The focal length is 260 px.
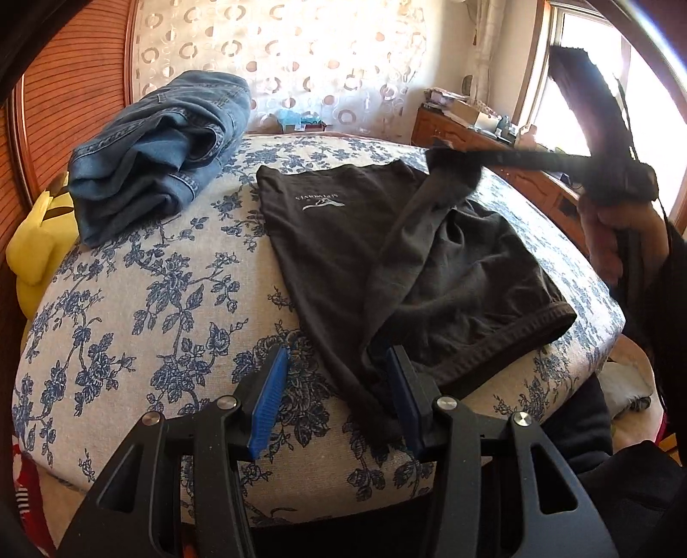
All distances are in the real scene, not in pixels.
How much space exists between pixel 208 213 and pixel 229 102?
13.9 cm

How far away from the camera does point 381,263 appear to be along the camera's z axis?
0.170 meters

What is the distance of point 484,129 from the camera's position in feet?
4.712

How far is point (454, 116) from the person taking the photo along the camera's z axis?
1.576m

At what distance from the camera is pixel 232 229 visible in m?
0.197

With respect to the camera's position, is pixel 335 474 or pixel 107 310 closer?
pixel 335 474

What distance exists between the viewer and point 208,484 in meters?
0.043

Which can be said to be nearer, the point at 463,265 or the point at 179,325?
the point at 179,325

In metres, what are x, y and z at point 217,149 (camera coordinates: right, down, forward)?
(-0.104, -0.123, 0.194)

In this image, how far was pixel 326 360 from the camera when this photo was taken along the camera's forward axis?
0.126 m

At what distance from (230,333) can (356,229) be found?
0.411ft

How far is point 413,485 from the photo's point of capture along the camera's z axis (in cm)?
9.6

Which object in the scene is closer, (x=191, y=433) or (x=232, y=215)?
(x=191, y=433)

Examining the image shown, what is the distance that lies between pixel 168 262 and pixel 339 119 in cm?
215.8

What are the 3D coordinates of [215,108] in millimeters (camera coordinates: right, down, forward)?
(-111, -165, 184)

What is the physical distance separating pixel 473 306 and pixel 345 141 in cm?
37.7

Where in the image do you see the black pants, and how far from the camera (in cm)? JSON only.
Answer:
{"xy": [378, 256], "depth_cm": 17.7}

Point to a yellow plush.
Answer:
(36, 241)

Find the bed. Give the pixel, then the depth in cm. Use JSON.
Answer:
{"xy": [141, 308], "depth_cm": 13.4}

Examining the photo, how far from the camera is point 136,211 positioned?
6.79 inches
